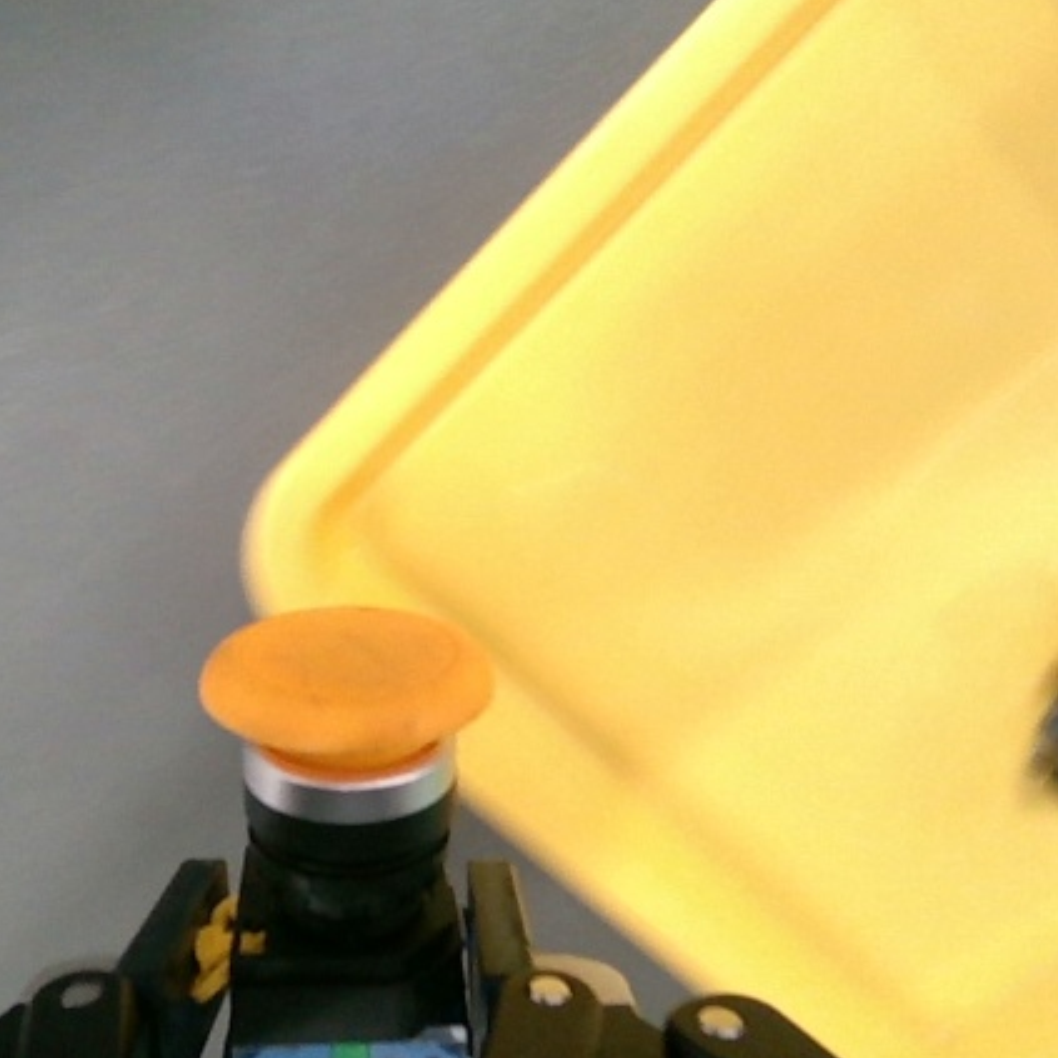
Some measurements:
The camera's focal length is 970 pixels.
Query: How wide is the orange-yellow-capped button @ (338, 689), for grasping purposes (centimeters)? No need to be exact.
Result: 4 cm
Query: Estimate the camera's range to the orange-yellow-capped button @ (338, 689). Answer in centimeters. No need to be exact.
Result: 13 cm
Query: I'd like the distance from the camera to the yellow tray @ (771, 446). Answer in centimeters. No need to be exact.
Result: 27 cm
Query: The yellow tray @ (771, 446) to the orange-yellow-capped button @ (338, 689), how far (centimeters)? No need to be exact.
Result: 19 cm
